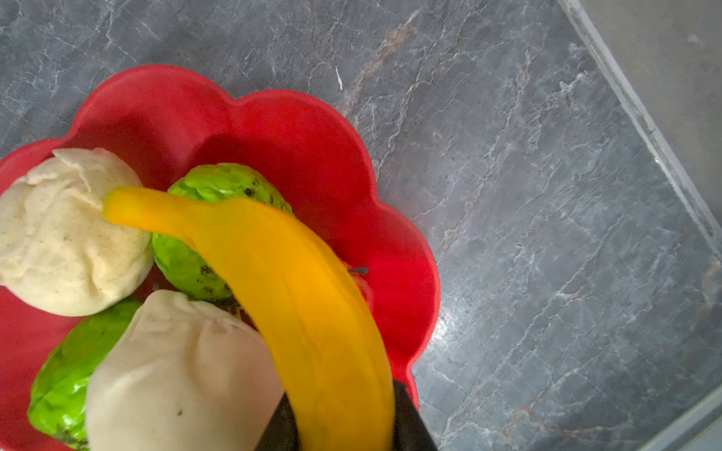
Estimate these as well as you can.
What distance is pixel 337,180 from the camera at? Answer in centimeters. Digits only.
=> 17
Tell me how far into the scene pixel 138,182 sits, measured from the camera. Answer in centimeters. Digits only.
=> 14
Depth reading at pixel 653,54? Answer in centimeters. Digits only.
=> 23
